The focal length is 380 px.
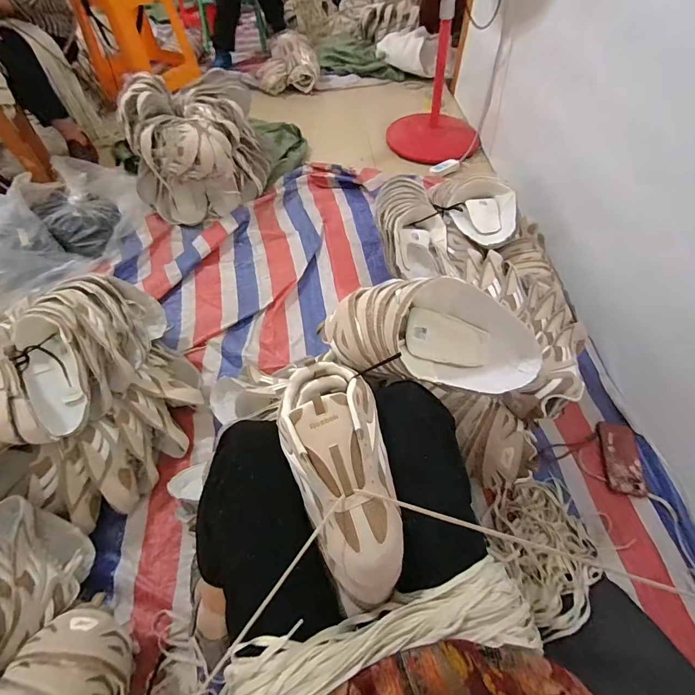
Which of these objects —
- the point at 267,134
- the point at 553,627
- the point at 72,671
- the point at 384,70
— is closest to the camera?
the point at 72,671

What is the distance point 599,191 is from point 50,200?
63.88 inches

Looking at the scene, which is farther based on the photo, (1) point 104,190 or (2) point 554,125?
(1) point 104,190

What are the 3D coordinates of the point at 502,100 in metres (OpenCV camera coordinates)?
(0.545, -0.869, 1.332)

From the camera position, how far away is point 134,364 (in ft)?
2.643

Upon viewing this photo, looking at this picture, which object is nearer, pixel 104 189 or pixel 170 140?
pixel 170 140

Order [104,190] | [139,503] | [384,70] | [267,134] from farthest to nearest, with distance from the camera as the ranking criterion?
[384,70] → [267,134] → [104,190] → [139,503]

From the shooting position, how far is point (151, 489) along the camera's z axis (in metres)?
0.782

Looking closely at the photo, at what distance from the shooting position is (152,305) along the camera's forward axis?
910 millimetres

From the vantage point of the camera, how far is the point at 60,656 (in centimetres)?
51.6

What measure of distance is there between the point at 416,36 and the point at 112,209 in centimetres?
155.7

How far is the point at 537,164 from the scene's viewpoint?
1165 millimetres

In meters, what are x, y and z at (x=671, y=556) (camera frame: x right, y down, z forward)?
(0.622, 0.401, 0.726)

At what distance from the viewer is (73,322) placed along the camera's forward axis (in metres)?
0.711

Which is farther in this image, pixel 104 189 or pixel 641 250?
pixel 104 189

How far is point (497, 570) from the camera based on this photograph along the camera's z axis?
44.4 centimetres

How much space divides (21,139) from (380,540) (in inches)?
60.40

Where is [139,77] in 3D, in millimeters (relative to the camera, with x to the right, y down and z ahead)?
(-588, -762, 1068)

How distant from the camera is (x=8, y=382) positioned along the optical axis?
64.5 centimetres

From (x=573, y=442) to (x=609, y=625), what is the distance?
335mm

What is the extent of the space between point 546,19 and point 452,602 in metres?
1.436

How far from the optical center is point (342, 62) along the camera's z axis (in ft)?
6.400

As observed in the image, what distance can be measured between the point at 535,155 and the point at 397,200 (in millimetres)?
463
